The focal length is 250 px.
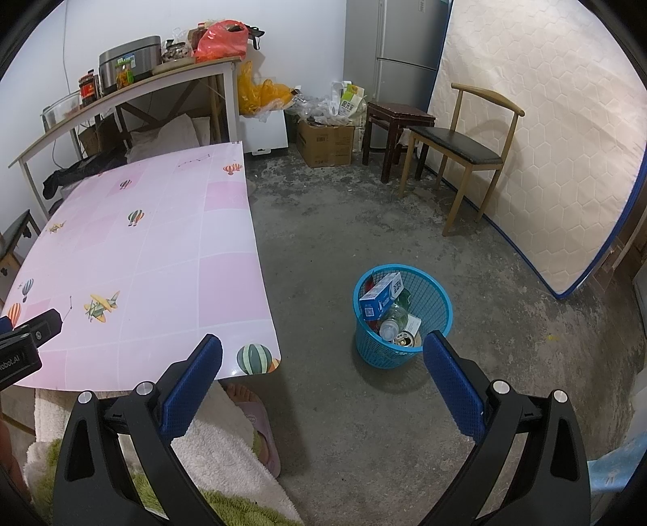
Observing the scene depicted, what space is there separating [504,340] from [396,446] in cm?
54.8

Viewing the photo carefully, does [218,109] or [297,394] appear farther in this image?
[218,109]

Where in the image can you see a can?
(406, 340)

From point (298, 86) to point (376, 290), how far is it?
1896mm

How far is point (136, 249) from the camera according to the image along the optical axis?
283 mm

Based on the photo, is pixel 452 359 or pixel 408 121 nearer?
pixel 452 359

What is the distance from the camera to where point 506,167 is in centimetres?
95.9

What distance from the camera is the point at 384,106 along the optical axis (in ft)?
3.809

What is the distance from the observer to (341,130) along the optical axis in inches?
52.75

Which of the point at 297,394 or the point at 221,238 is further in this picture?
the point at 297,394

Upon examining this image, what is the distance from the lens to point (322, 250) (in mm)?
979

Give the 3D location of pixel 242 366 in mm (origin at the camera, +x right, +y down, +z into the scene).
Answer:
(-65, 83, 190)

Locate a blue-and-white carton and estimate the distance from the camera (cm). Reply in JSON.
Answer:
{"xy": [380, 297], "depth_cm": 49.1}

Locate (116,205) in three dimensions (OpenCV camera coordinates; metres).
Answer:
(-0.419, -0.127, 0.372)

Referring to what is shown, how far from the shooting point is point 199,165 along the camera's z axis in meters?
0.465

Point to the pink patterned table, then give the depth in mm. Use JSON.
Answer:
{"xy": [161, 251], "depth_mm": 281}

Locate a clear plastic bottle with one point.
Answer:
(392, 319)

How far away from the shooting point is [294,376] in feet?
2.098

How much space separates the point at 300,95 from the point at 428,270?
1.595 metres

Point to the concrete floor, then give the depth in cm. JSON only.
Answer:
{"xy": [464, 251], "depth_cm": 100.5}

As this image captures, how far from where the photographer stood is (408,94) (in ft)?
4.604

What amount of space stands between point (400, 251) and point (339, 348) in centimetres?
50.0
